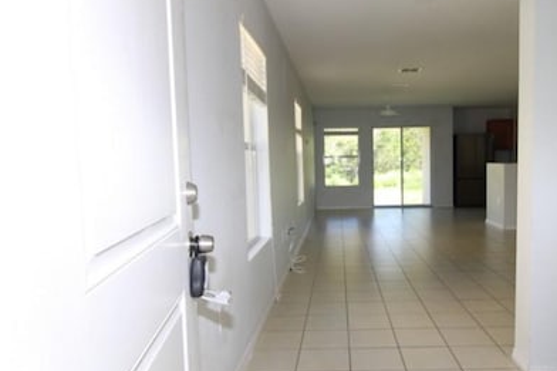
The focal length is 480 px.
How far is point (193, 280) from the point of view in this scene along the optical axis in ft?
3.88

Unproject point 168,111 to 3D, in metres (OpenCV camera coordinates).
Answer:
(-0.23, -0.16, 1.07)

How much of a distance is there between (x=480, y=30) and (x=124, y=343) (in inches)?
198

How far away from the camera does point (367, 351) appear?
2971mm

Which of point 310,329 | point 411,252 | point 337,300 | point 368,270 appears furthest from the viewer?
point 411,252

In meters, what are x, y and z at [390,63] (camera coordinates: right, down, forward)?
(1.52, -1.65, 6.45)

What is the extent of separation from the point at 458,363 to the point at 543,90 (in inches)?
63.4

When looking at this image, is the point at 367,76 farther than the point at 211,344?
Yes

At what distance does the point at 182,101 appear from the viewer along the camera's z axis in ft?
3.93

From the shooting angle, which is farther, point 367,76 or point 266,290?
point 367,76

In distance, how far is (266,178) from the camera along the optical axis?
4143 mm

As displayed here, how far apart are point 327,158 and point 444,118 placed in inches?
120

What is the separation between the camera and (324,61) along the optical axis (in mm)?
6365

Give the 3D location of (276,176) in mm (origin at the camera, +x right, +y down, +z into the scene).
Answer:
(-6, -77, 4547)

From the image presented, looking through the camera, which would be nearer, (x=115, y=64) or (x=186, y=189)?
(x=115, y=64)

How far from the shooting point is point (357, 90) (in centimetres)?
892

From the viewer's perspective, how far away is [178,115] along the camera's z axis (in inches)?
45.4

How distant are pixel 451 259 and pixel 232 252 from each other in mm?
3757

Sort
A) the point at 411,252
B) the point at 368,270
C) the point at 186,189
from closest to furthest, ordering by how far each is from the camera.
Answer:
the point at 186,189, the point at 368,270, the point at 411,252

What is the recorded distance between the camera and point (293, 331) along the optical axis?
341 cm

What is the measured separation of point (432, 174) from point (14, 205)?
12027 mm

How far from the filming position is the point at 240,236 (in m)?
2.94

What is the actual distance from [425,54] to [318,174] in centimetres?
634
